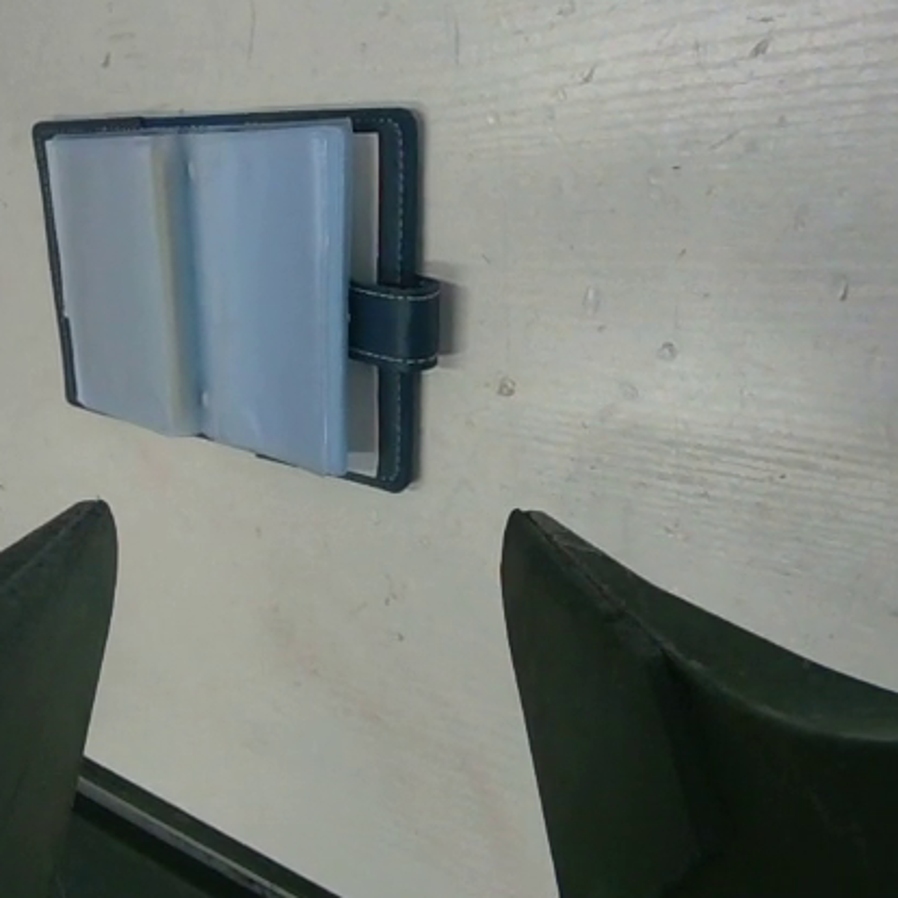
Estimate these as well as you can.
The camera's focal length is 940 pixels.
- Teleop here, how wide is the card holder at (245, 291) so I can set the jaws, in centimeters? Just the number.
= 9.9
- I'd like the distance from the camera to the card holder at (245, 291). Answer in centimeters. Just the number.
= 27.7
